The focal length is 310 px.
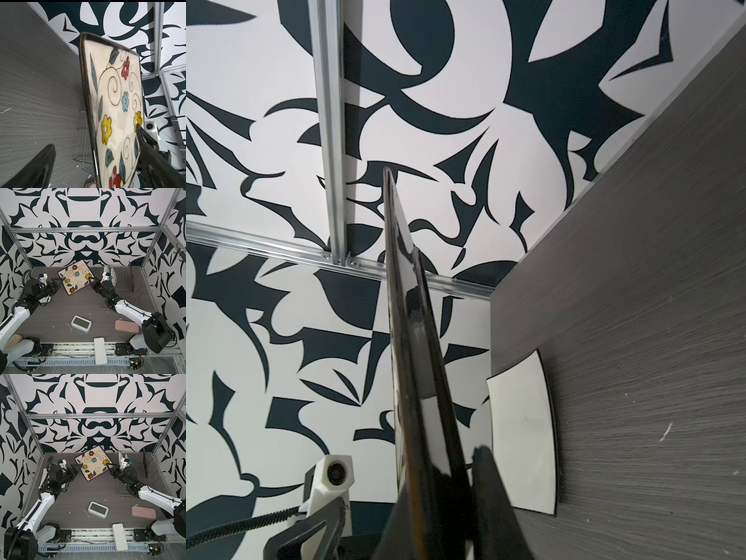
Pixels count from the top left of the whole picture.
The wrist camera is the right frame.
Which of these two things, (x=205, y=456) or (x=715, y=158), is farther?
(x=205, y=456)

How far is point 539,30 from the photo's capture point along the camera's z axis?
1.204ft

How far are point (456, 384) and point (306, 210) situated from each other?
1.640ft

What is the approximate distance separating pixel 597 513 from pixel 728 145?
394mm

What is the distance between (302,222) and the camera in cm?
67.1

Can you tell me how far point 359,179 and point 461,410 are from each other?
52.9 centimetres

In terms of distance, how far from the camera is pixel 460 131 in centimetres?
48.0

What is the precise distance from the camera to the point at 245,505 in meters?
0.541

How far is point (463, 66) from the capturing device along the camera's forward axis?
0.403 meters

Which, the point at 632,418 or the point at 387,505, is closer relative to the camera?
the point at 632,418

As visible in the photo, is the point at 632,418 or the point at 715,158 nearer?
the point at 715,158

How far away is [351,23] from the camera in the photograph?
0.363 m

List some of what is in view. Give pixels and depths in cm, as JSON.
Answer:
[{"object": "white square plate", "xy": [523, 436], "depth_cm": 53.1}]

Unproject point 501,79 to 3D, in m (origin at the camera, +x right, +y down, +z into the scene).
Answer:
(0.045, -0.245, 0.415)

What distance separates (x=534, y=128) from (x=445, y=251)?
0.348 meters

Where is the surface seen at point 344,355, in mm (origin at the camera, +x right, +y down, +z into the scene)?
(-280, 164, 706)

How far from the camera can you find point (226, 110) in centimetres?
45.2

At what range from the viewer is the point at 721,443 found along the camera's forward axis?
26.9 centimetres
